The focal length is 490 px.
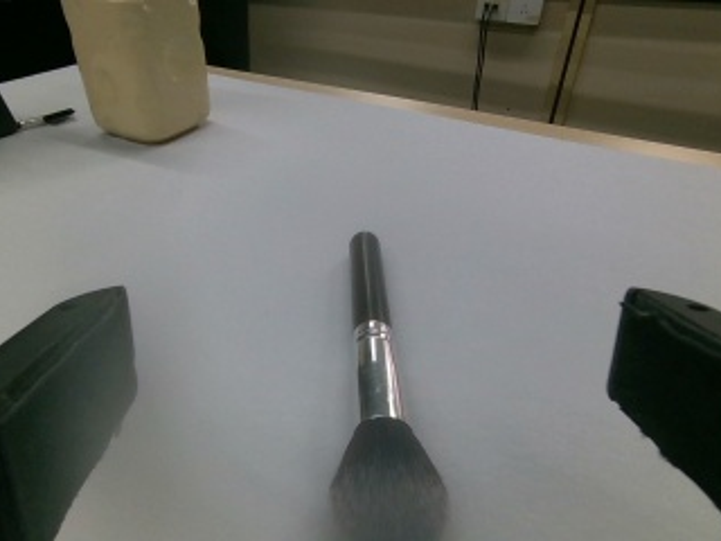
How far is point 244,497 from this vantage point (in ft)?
0.516

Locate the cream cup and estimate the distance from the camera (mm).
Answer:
(140, 64), 353 mm

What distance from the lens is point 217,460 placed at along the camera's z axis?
16.8 centimetres

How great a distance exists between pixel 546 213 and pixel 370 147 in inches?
5.94

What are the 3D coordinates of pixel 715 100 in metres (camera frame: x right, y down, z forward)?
(0.881, -0.425, 1.279)

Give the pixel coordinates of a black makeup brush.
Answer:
(375,359)

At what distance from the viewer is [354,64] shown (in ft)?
5.228

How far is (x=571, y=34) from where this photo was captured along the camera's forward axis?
4.347ft

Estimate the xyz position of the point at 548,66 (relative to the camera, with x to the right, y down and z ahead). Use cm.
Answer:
(51.5, -56.2, 138.1)

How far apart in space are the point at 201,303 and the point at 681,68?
1454mm

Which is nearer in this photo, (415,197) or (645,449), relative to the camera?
(645,449)

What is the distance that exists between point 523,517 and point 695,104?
1.482 metres

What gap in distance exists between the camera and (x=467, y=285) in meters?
0.255

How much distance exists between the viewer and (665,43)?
4.137ft

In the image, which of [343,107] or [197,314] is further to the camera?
[343,107]

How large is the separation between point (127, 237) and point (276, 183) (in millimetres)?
109

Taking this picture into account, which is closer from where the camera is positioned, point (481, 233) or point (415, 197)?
point (481, 233)

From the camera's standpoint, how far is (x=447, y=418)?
0.188m

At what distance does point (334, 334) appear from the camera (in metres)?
0.222
